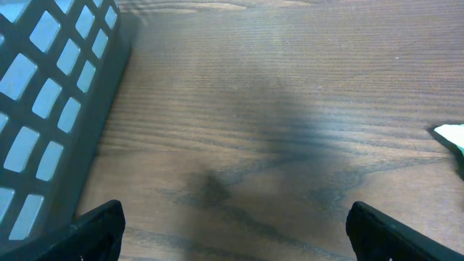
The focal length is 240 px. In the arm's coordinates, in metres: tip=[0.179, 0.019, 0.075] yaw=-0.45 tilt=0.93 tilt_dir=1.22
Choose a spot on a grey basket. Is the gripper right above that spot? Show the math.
Grey basket: at (65, 50)
Going straight down, the gripper lands at: (246, 229)
Gap right in the image ≈ -0.120 m
Gap up in the image ≈ 0.111 m
Image right, in the arm's axes = (cos(yaw), sin(yaw)) = (cos(-0.45), sin(-0.45)) = (0.900, -0.435)
Image up, in the arm's axes = (-sin(yaw), cos(yaw)) = (0.435, 0.900)
Move = gap right * image right + gap up * image up = -0.120 * (0.900, -0.435) + 0.111 * (0.435, 0.900) = (-0.060, 0.152) m
Target = tip + move = (0.179, 0.019) + (-0.060, 0.152) = (0.119, 0.171) m
Distance to move = sqrt((-0.060)^2 + 0.152^2) = 0.163 m
Lined up (within 0.02 m)? 0.163 >= 0.02, so no
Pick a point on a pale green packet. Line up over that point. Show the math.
Pale green packet: at (452, 131)
Going straight down, the gripper lands at: (246, 229)
Gap right in the image ≈ 0.155 m
Gap up in the image ≈ 0.067 m
Image right, in the arm's axes = (cos(yaw), sin(yaw)) = (cos(-0.45), sin(-0.45)) = (0.900, -0.435)
Image up, in the arm's axes = (-sin(yaw), cos(yaw)) = (0.435, 0.900)
Move = gap right * image right + gap up * image up = 0.155 * (0.900, -0.435) + 0.067 * (0.435, 0.900) = (0.169, -0.007) m
Target = tip + move = (0.179, 0.019) + (0.169, -0.007) = (0.348, 0.012) m
Distance to move = sqrt(0.169^2 + (-0.007)^2) = 0.169 m
Lined up to begin with (within 0.02 m)? 0.169 >= 0.02, so no
